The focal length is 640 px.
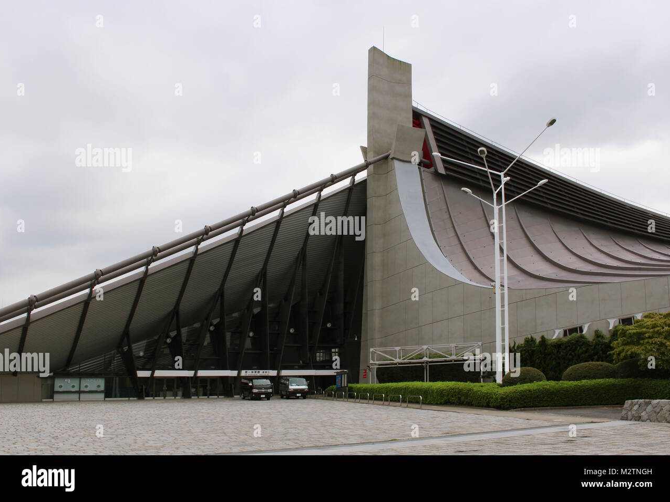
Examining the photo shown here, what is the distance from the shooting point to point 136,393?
137 feet

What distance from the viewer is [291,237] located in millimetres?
45009

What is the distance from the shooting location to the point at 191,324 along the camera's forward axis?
44.8 meters

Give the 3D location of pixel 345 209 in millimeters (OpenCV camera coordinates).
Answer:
(788, -3092, 47779)

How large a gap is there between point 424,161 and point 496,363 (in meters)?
24.7

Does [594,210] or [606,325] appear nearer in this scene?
[606,325]

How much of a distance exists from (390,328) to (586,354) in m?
18.0

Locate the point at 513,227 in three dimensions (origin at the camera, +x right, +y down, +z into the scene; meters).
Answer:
(14.14, -1.89, 50.40)

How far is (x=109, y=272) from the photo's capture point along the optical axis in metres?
35.0

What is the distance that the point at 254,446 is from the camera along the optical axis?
1261 centimetres

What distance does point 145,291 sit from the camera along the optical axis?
128 feet

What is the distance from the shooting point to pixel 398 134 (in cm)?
4699

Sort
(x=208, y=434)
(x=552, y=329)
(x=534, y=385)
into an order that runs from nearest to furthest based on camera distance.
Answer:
(x=208, y=434)
(x=534, y=385)
(x=552, y=329)

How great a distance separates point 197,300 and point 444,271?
1666cm

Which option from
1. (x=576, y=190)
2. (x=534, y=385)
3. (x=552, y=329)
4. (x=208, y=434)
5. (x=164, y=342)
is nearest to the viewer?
(x=208, y=434)

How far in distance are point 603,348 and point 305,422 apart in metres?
15.3

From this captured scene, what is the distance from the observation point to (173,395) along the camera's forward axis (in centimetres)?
4341

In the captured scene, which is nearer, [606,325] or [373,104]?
[606,325]

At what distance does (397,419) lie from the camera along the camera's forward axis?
795 inches

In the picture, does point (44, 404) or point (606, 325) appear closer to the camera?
point (606, 325)

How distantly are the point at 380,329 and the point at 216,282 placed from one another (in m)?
12.2

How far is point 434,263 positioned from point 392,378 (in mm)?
7795
